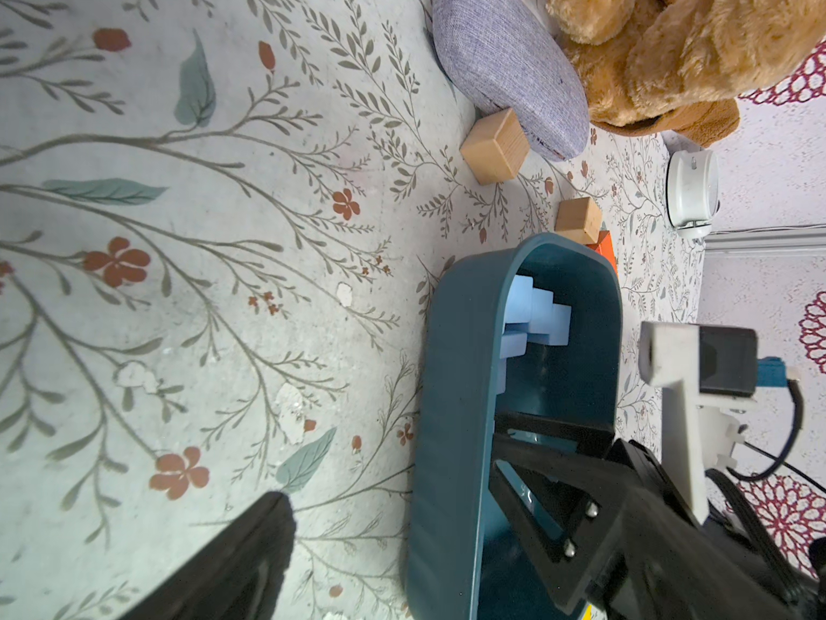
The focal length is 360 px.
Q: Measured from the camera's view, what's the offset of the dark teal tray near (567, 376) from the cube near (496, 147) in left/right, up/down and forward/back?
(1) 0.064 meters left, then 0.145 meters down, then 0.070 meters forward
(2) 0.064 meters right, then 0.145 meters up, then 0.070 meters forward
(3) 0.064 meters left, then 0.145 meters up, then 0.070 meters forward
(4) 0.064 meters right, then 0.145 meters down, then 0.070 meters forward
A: (4)
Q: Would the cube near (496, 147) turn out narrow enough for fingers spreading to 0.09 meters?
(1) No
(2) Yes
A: (2)
